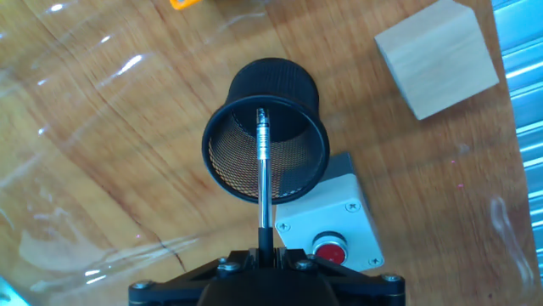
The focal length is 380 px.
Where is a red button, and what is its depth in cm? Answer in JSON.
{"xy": [331, 252], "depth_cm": 30.7}
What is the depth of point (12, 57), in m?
0.342
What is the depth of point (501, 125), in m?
0.347
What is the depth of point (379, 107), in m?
0.346
